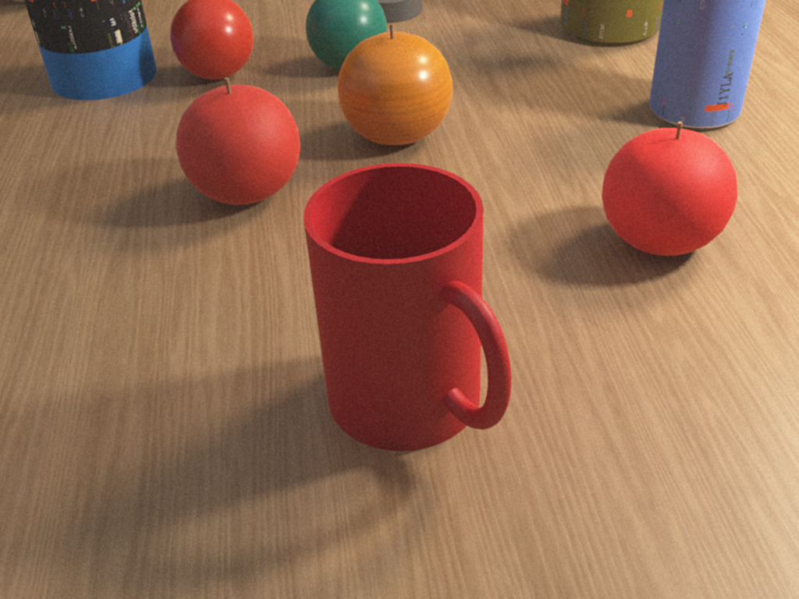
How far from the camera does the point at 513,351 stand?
480 mm

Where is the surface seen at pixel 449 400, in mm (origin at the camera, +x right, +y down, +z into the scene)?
(23, 46, 412)

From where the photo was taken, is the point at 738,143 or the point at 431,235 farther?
the point at 738,143

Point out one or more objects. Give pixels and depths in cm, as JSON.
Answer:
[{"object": "ball", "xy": [211, 37], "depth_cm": 70.5}]

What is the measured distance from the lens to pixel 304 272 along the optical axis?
541 millimetres

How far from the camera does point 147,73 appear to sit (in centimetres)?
74.8

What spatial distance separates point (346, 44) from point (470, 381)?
382 mm

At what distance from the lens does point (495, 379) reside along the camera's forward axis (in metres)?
0.368

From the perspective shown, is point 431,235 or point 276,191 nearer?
point 431,235

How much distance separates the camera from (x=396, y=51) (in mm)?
606

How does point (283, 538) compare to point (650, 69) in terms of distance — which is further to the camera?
point (650, 69)

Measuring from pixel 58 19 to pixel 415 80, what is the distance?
0.293m

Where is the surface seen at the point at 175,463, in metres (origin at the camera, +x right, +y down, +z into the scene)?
(-0.107, 0.078, 0.430)

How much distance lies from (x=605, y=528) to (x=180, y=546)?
185 mm

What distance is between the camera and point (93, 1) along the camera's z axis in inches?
27.00

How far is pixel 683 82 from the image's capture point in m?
0.630

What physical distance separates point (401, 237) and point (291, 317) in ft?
0.330

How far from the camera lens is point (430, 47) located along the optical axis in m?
0.619
